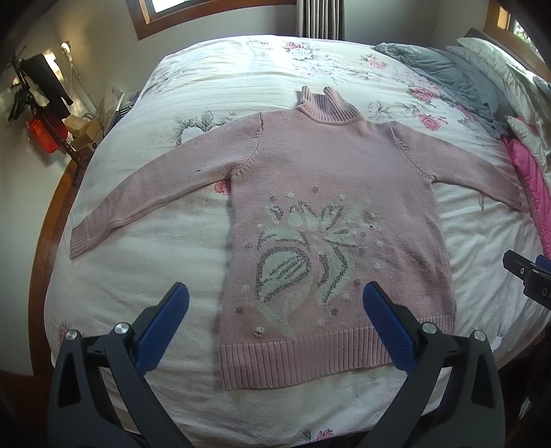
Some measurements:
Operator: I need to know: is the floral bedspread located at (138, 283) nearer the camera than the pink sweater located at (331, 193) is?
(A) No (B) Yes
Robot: B
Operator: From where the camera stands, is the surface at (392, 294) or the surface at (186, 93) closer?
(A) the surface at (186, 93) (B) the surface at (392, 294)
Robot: B
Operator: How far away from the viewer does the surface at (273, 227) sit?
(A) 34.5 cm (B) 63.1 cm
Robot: A
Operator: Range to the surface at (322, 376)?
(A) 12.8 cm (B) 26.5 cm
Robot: B
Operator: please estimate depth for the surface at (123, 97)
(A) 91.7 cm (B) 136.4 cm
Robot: B
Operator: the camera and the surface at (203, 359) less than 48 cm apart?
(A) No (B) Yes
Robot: B
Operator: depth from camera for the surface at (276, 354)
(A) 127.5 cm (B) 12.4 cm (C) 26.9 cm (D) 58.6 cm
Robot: C
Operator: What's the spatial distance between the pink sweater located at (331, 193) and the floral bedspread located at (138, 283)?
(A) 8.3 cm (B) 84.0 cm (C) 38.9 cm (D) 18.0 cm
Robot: C
